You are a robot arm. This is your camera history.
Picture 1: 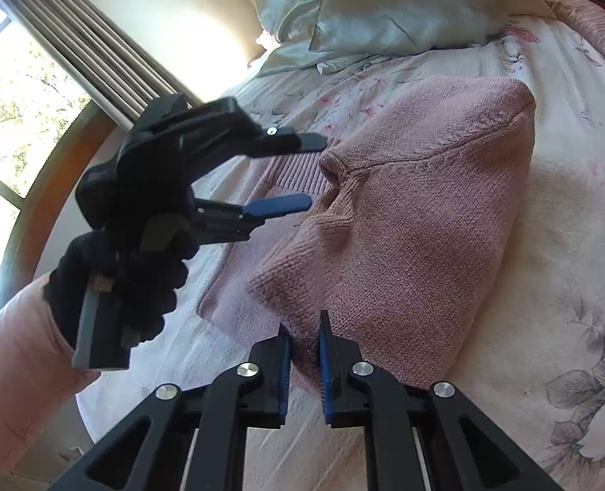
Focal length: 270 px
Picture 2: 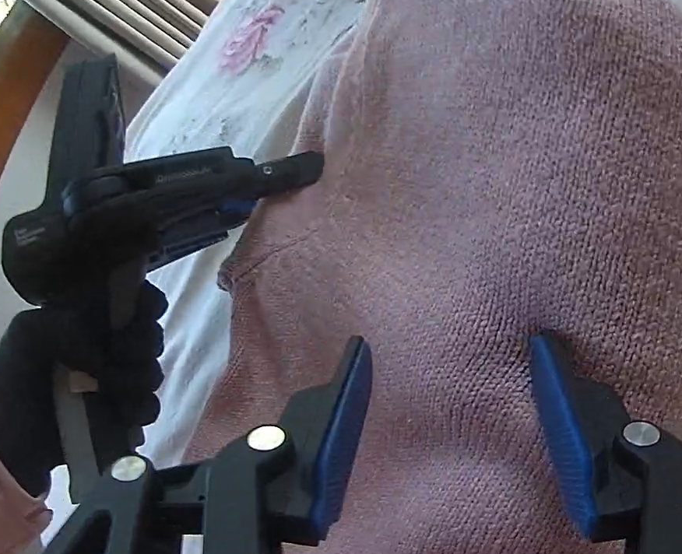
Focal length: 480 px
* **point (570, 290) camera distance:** 0.102 metres
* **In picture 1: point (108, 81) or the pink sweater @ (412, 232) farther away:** point (108, 81)
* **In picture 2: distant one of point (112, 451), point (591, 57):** point (112, 451)
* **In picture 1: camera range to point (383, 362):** 0.134 metres
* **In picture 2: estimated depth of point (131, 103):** 1.113 metres
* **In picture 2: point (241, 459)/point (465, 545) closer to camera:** point (241, 459)
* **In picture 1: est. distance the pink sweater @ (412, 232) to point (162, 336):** 0.365 metres
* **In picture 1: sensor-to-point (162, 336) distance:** 0.342 metres
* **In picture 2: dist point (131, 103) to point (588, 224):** 1.262 metres
